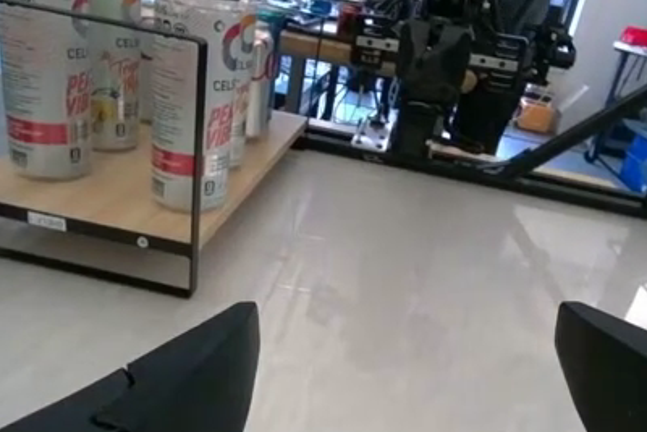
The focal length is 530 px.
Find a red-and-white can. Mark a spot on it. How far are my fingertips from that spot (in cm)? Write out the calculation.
Where the fingertips would meet: pixel (409, 327), depth ~ 11.0 cm
Red-and-white can: pixel (196, 10), depth ~ 33.4 cm
Ahead = object depth - fingertip depth = 33.4 - 11.0 = 22.4 cm
Right of the fingertips ~ -11.5 cm
Down from the fingertips ~ -16.3 cm
Straight-line distance = sqrt(ahead**2 + right**2 + down**2) = sqrt(22.4**2 + (-11.5)**2 + (-16.3)**2) = 30.0 cm
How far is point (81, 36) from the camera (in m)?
0.372
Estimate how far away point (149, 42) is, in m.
0.470
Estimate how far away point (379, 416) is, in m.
0.315
